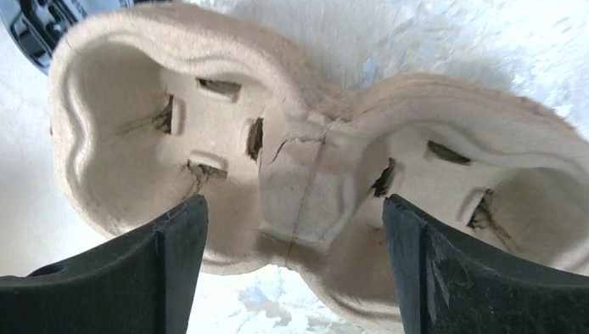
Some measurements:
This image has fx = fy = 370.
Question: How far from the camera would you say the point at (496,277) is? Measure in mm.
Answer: 67

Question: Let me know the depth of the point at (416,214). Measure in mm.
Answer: 115

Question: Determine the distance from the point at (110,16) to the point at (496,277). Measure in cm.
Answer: 13.6

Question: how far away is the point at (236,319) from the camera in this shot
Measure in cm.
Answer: 31.0

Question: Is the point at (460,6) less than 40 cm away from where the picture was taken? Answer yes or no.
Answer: Yes

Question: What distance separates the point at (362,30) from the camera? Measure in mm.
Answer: 186

